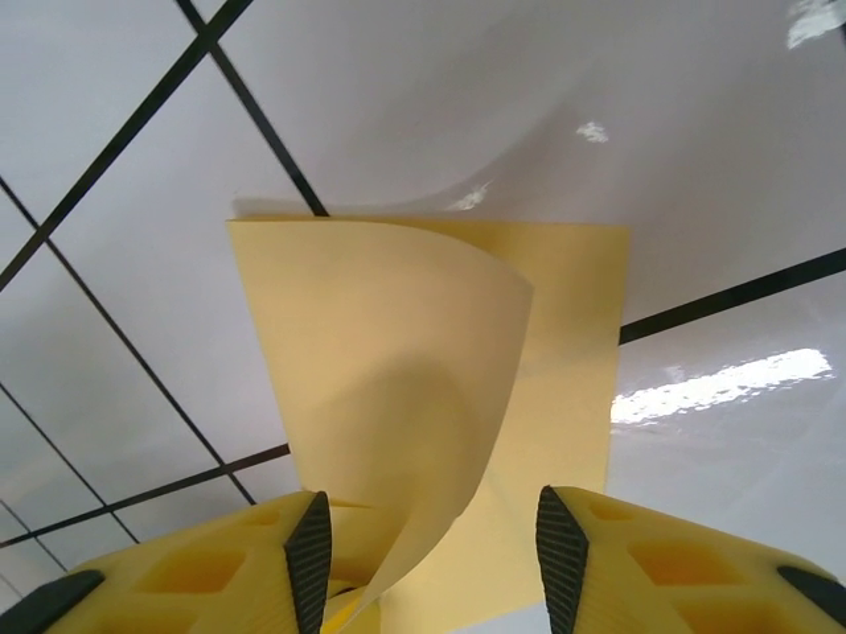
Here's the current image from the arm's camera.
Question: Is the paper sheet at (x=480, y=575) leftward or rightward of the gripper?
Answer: right

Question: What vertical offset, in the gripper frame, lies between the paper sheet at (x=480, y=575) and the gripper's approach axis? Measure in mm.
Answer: down: 71 mm

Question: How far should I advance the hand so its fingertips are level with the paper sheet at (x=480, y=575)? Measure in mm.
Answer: approx. 43 mm

